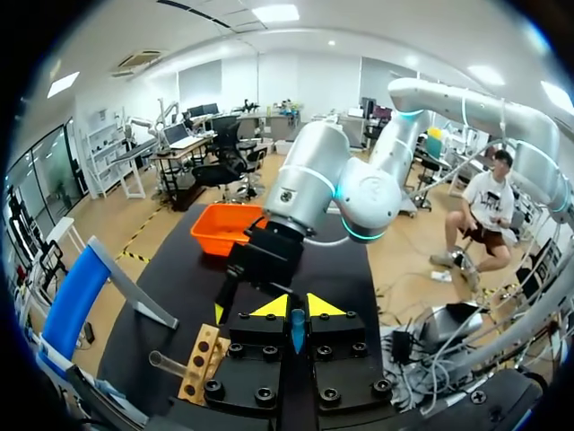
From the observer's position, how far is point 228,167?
5.064 feet

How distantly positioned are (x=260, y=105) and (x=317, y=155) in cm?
504.2

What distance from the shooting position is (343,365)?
57mm

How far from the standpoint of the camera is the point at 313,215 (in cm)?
26.7

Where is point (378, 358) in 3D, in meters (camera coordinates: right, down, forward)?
(0.177, 0.288, 0.308)

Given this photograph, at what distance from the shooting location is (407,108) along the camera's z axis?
38.3 centimetres

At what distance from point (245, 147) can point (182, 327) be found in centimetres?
231.3

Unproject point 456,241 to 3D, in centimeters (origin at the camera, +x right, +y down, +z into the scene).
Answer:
(195.6, 20.9, 171.1)

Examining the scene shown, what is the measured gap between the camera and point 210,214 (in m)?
0.572

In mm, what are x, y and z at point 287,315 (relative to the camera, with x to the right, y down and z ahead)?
(-5, 48, 94)

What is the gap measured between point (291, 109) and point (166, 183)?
9.179 feet

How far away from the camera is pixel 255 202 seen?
216.3cm

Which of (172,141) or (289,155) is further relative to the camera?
(172,141)

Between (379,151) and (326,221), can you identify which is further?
(326,221)

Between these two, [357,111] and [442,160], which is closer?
[442,160]

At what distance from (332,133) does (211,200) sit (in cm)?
221.4

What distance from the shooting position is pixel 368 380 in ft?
0.154

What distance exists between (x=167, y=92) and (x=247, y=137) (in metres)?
3.335

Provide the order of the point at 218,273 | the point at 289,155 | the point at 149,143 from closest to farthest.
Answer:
1. the point at 289,155
2. the point at 218,273
3. the point at 149,143

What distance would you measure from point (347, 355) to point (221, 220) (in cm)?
60.8

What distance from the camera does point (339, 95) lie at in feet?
12.752

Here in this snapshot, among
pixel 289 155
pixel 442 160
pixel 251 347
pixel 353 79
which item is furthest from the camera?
pixel 353 79

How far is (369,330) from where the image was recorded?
36.6 cm
